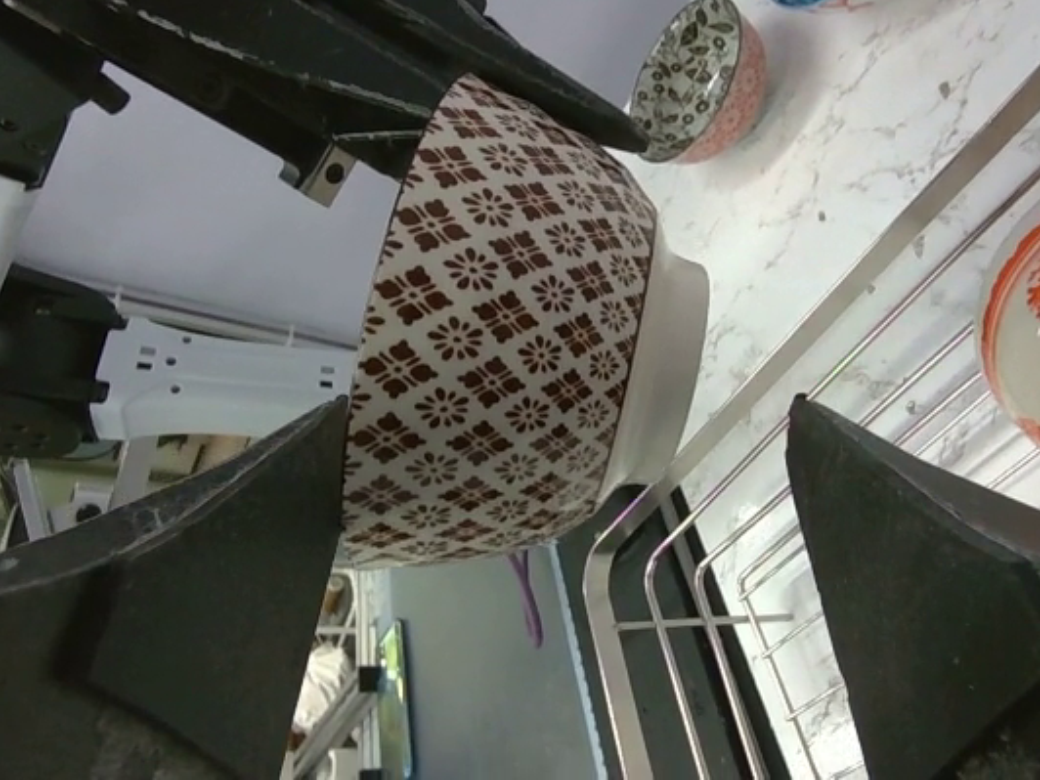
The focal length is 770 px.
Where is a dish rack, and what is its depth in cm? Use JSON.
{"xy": [618, 696], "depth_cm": 34.1}
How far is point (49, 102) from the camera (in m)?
0.250
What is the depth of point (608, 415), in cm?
14.4
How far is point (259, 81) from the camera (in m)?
0.179
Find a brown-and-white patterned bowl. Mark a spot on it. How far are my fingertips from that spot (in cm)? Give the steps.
Where the fingertips would meet: at (569, 419), depth ≈ 14.9 cm
Brown-and-white patterned bowl: at (532, 345), depth ≈ 13.4 cm
Ahead = object depth - fingertip depth = 13.4 - 14.9 = -1.5 cm
Right of the fingertips ≈ -0.6 cm
Down from the fingertips ≈ -1.5 cm
Distance = sqrt(ahead^2 + right^2 + down^2) = sqrt((-1.5)^2 + (-0.6)^2 + (-1.5)^2) = 2.2 cm
